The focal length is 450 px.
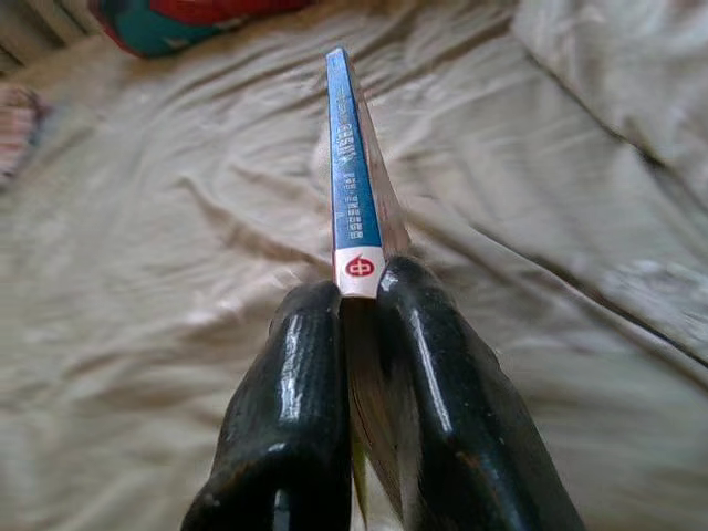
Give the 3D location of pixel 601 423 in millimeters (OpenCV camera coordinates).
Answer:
(126, 81, 222)

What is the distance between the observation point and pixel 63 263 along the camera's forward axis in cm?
56.1

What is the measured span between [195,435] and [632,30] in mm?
425

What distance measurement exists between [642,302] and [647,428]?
0.236ft

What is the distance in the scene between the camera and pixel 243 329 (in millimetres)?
354

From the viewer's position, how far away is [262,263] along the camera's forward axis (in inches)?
15.71

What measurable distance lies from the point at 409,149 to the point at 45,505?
1.376 feet

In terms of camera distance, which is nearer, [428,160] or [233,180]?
[428,160]

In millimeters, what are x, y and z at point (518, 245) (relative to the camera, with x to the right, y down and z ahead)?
(116, -12, 308)

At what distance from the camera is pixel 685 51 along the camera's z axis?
0.883 feet

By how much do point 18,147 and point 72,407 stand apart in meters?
0.741

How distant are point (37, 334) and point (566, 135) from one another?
57.0cm

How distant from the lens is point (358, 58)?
1.974ft

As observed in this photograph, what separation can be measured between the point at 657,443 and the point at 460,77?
402 mm

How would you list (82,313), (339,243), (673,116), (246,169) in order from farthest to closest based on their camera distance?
(246,169), (82,313), (673,116), (339,243)

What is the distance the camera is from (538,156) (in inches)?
14.34

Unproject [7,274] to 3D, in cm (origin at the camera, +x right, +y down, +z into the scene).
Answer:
(-47.4, 1.7, 60.1)

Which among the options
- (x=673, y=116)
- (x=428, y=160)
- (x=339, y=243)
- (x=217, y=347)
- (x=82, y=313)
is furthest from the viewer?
(x=82, y=313)

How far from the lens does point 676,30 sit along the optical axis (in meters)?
0.276

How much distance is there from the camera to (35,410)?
40.0cm

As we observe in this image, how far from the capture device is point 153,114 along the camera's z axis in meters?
0.775

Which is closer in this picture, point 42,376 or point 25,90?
point 42,376

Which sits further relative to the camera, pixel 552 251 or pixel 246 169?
pixel 246 169
